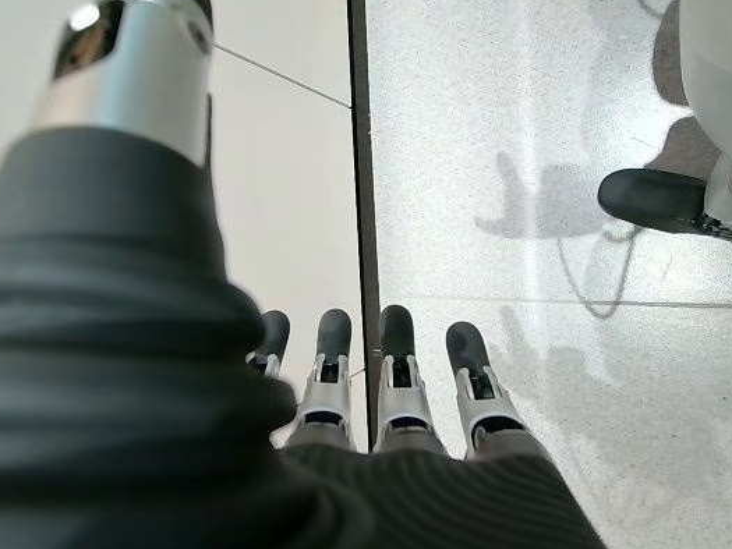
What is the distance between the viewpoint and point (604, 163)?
0.594m

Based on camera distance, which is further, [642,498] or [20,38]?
[642,498]

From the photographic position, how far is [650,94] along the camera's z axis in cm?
57.7

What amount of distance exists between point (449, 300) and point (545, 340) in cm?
13.4

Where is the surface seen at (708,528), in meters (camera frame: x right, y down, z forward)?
(0.380, 0.280, 0.541)

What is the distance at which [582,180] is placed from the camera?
596 mm

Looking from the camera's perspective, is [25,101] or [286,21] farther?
[286,21]

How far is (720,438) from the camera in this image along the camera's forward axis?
1.751 ft

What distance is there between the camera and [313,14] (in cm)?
63.7

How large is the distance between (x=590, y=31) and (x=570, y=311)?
1.260 ft

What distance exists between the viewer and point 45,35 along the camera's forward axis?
1.160 feet

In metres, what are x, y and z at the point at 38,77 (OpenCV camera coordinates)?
(-0.275, -0.166, 0.353)

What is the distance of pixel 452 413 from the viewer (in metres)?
0.655

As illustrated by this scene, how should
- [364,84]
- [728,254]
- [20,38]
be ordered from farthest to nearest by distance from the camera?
[364,84] > [728,254] > [20,38]

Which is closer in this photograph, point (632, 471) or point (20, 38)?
point (20, 38)

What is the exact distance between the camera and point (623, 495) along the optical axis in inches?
22.49

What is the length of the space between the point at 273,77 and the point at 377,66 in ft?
0.721

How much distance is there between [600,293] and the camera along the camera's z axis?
57.1 cm

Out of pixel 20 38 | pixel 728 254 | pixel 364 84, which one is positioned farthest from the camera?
pixel 364 84

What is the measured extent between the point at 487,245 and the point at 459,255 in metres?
0.042

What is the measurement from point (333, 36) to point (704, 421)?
71.6cm

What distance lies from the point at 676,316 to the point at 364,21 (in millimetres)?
627

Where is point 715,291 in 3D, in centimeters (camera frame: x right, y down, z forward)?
(39.6, 1.7, 52.9)
